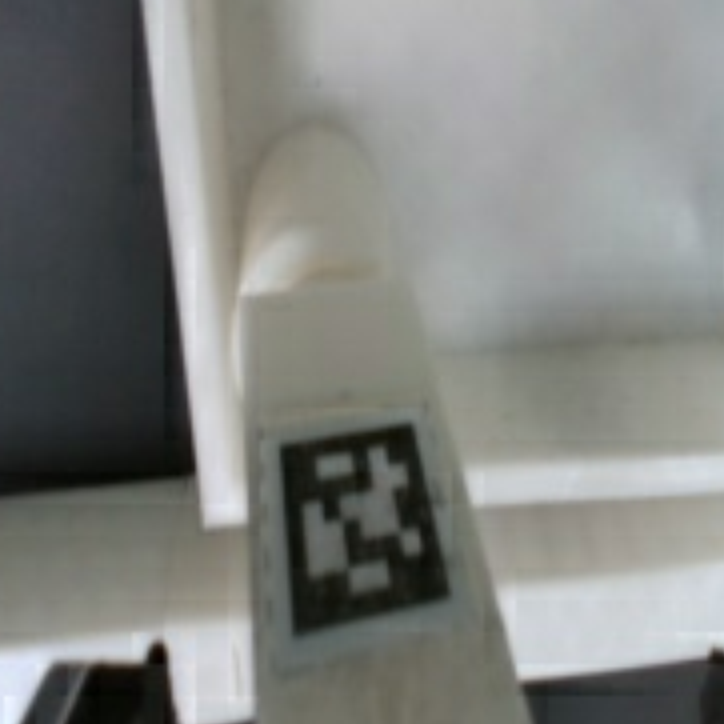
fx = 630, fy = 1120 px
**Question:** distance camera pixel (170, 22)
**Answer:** About 10.3 cm.

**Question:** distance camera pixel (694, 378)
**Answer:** About 15.6 cm.

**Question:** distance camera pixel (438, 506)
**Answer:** About 8.9 cm.

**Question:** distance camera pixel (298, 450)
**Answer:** About 9.3 cm.

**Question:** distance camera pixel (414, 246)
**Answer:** About 14.9 cm.

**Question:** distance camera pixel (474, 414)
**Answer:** About 14.9 cm.

